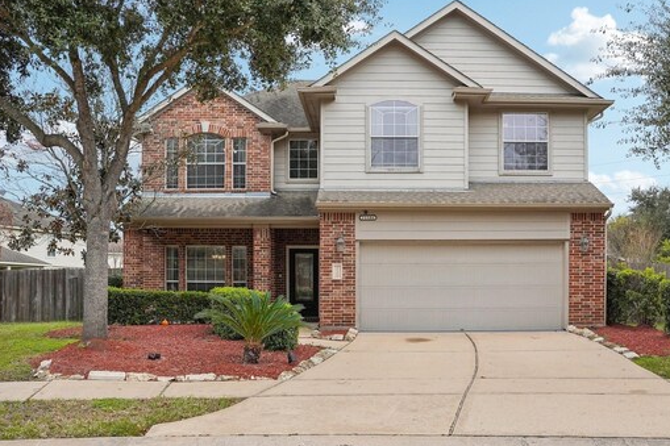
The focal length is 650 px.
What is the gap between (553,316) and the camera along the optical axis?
14868 mm

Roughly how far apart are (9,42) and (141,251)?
23.1 ft

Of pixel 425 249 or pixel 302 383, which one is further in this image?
pixel 425 249

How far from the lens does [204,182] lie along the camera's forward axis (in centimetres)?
1800

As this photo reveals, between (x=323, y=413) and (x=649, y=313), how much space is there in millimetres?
10058

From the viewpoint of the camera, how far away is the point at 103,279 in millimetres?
11679

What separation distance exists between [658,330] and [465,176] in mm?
5420

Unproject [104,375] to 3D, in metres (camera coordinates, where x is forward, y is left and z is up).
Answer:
(9.36, 3.26, -2.17)

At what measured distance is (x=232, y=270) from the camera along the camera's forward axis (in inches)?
707

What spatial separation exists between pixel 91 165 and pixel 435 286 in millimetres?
7792

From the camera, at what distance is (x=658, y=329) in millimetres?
14013

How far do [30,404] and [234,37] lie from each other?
6354mm

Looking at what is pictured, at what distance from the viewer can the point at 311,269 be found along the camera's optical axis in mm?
18241

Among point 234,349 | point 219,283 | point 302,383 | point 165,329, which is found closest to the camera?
point 302,383

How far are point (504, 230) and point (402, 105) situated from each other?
3.81 m

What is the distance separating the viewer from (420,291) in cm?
1495

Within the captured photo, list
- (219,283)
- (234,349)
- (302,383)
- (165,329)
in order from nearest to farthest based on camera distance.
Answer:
(302,383), (234,349), (165,329), (219,283)

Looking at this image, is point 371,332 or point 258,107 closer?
point 371,332

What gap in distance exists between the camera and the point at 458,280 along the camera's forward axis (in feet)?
49.0

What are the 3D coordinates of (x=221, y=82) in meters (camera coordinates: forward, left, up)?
(12.54, 2.16, 2.70)

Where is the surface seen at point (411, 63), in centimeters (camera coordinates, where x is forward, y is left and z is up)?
(1532, -182, 378)

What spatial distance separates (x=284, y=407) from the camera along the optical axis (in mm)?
7636

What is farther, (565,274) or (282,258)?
(282,258)
